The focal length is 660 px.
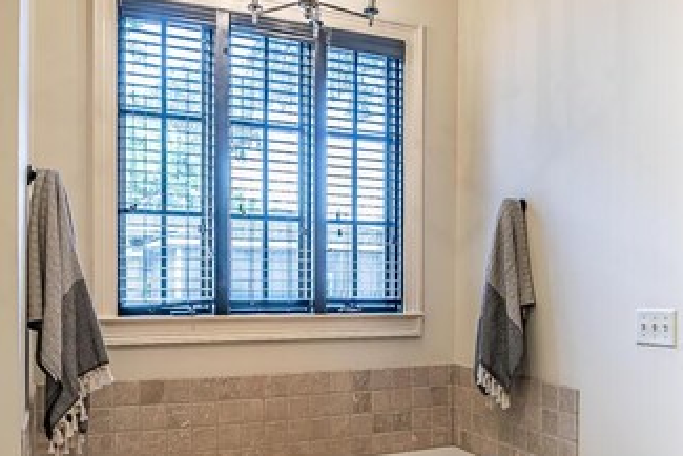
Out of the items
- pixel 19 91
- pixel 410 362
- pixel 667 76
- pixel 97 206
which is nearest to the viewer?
pixel 19 91

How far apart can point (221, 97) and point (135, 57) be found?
381mm

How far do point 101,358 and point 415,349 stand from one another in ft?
5.12

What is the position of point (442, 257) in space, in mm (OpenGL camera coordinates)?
(520, -159, -3362)

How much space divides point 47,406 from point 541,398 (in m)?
1.90

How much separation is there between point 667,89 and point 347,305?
1.66 meters

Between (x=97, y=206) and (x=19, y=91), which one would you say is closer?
(x=19, y=91)

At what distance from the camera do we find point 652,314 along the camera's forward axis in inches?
85.7

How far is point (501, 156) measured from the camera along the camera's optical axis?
3069 millimetres

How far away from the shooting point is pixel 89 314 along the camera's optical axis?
2269 mm

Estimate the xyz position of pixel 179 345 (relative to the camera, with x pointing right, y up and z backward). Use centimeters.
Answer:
(-69, -51, -283)

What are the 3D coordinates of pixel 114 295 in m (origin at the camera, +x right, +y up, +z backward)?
(-0.93, -0.28, -2.74)

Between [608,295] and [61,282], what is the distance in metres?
1.92

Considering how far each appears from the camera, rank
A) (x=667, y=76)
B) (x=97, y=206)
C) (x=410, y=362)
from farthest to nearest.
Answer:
(x=410, y=362)
(x=97, y=206)
(x=667, y=76)

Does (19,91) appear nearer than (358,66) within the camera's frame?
Yes

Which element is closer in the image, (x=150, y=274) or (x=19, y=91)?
(x=19, y=91)

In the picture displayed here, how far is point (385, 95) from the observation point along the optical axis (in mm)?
3340

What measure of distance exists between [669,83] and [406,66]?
143cm

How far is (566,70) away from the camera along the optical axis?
8.77ft

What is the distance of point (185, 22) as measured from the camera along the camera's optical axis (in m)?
2.98

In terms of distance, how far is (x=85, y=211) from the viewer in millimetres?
2739

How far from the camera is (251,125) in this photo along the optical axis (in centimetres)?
307

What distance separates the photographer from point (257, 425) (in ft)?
9.48
